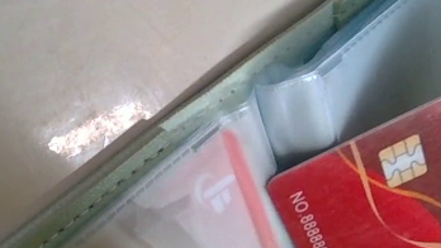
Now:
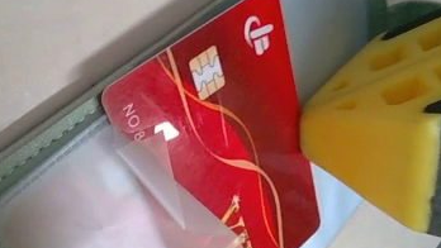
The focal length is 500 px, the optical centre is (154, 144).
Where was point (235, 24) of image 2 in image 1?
moved
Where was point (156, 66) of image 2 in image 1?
moved
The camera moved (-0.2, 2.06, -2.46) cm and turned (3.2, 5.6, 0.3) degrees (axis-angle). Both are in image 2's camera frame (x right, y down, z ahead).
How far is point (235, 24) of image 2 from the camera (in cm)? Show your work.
Match in image 1: it moved, so can't triangulate
Estimated depth ≈ 11.9 cm
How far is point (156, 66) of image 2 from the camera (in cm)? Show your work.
Match in image 1: it moved, so can't triangulate
Estimated depth ≈ 10.9 cm
